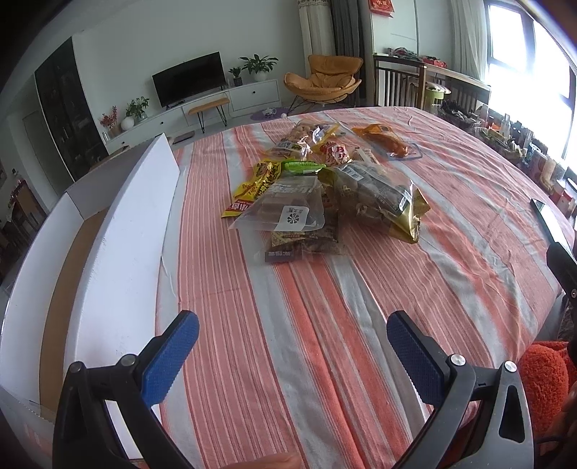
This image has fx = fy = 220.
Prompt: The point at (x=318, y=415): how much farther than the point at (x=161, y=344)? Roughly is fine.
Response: approximately 6 cm

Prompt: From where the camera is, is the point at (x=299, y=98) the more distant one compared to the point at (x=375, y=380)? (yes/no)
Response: yes

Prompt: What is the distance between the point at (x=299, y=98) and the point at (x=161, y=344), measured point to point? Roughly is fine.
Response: approximately 265 cm

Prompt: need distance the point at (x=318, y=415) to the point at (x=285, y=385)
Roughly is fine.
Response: approximately 4 cm

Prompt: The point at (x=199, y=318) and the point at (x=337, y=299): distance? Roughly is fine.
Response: approximately 13 cm

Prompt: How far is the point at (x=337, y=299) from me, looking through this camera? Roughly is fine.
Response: approximately 20 cm

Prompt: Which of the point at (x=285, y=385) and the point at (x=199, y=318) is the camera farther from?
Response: the point at (x=199, y=318)

